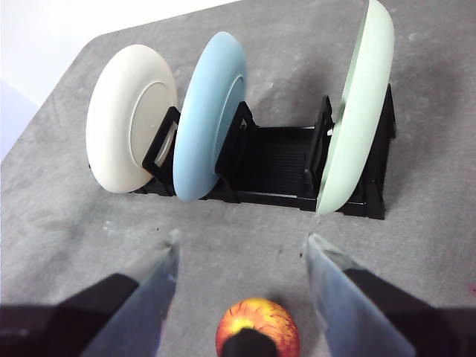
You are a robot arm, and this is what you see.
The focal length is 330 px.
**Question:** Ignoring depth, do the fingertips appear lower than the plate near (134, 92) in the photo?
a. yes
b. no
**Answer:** a

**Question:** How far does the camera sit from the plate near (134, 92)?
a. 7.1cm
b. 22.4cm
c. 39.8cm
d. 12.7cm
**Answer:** c

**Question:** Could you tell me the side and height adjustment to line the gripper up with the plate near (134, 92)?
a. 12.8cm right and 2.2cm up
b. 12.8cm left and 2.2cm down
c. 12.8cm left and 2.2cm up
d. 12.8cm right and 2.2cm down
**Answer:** c

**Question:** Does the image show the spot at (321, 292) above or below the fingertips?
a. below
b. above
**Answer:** a

